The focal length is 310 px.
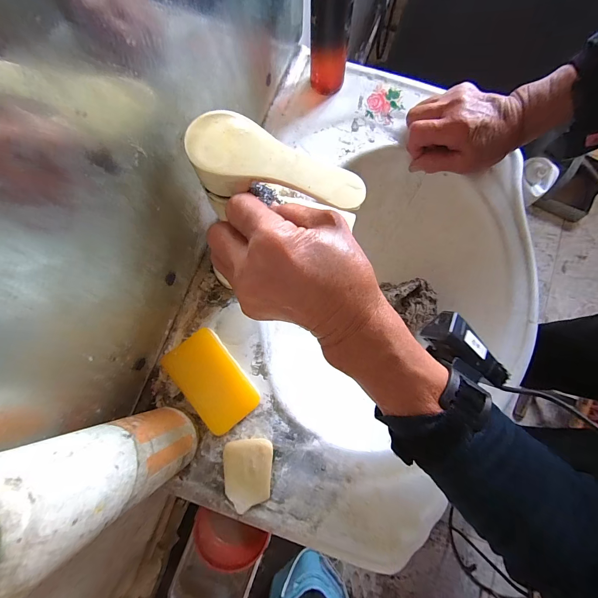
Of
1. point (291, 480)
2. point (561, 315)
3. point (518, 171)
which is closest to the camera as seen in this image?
point (291, 480)

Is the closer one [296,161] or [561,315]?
[296,161]

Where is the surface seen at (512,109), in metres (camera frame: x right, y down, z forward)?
(0.249, -0.220, 0.357)

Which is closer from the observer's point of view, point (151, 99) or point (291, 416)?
point (151, 99)

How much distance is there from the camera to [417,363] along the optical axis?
212mm

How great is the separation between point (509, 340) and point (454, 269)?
4.90 inches

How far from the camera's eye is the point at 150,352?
31.3 centimetres

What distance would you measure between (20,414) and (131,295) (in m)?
0.10

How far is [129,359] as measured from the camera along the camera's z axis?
27.6cm

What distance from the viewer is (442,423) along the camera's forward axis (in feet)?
0.69

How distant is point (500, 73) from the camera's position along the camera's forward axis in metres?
0.97

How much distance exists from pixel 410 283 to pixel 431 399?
0.23m

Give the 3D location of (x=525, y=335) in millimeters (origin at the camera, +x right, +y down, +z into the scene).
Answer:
(268, 44, 363)

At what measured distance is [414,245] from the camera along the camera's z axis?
478 mm

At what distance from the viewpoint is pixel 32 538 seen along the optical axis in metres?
0.13

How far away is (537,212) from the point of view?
3.980 feet

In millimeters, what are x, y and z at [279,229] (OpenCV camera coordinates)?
(-12, -43, 189)

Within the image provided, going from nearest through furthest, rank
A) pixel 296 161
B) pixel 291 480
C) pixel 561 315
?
pixel 296 161
pixel 291 480
pixel 561 315

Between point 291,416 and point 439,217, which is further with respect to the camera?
point 439,217

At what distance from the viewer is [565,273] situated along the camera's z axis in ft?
3.88

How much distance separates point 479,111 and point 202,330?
0.40 metres

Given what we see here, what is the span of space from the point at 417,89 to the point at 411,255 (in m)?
0.23

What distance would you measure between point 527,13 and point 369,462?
1.14 meters
